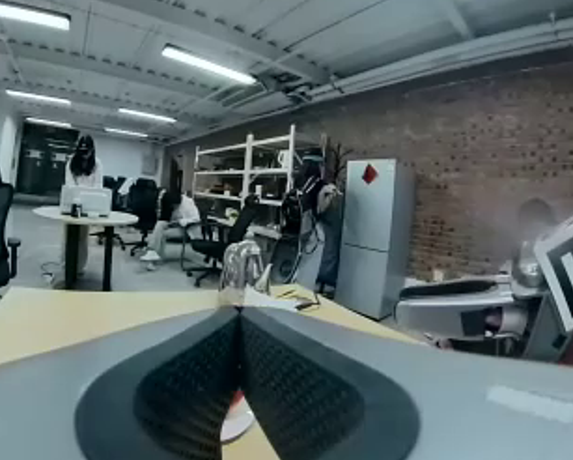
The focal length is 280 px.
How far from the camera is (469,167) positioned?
2482 millimetres

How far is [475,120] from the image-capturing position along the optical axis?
7.828 feet

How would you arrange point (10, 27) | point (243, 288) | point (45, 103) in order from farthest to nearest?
1. point (45, 103)
2. point (10, 27)
3. point (243, 288)

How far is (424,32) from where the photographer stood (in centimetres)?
234.8

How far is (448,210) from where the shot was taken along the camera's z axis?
8.690 ft

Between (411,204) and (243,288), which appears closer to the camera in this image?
(243,288)

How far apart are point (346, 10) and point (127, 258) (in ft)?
12.70

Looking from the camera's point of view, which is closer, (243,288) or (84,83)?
(243,288)

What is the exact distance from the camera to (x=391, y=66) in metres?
2.49

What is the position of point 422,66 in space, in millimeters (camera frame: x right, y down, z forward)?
(1385, -1509, 2373)

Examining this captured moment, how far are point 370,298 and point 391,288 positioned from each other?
0.22 m

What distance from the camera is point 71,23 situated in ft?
6.50

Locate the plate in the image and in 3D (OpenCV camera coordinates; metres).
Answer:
(236,417), at (-0.065, 0.287, 0.397)

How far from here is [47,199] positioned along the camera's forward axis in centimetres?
402.9

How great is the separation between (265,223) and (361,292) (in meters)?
1.98

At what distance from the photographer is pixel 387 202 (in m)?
2.51

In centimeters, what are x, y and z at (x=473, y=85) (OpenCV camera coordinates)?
(188.5, -130.7, 234.2)

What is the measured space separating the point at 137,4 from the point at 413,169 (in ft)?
10.33
